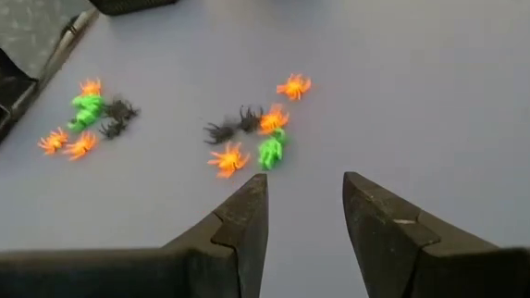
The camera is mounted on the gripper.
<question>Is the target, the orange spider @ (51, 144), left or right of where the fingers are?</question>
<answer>Left</answer>
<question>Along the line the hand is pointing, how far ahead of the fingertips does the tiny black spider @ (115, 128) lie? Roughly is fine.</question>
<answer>20 cm</answer>
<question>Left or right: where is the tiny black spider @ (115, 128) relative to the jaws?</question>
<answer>Left</answer>
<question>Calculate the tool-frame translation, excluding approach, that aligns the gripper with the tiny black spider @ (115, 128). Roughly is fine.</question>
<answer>18 cm left / 4 cm down</answer>
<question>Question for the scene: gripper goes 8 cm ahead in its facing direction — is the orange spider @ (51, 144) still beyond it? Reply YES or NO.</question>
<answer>YES</answer>
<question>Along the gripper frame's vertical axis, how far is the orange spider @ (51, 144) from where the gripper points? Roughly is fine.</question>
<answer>6 cm down</answer>
